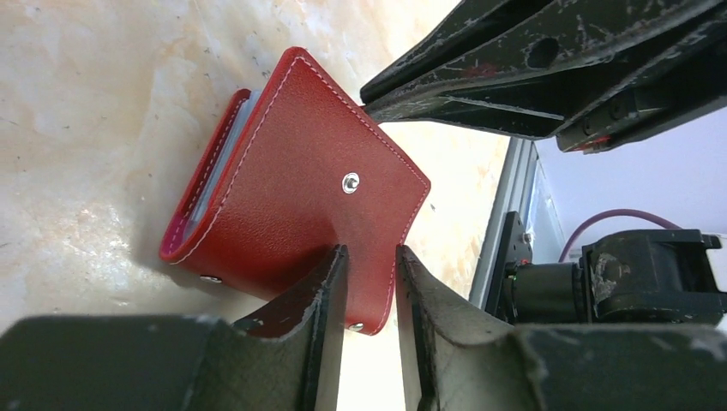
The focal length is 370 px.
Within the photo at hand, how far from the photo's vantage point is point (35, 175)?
3.67 inches

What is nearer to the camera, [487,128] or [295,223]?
[295,223]

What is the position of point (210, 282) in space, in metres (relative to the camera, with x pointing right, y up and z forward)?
(-0.055, -0.026, 0.127)

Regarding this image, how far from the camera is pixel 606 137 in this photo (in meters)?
0.14

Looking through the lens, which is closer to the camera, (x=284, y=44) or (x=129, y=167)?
(x=129, y=167)

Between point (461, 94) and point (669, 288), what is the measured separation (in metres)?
0.24

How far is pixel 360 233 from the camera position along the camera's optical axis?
0.513ft

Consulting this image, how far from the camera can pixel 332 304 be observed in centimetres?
10.0

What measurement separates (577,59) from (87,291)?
14.2cm

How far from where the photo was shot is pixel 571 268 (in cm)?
32.2

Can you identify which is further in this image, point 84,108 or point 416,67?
point 416,67

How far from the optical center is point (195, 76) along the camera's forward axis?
13.3cm

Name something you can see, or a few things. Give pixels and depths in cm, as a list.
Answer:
- snap [350,181]: 14.6 cm

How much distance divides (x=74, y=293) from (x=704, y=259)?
1.174ft

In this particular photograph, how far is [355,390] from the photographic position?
0.18 metres

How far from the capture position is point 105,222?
104 mm

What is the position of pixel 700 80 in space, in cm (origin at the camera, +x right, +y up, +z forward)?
(9.4, 3.6, 10.4)

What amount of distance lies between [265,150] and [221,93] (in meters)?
0.04
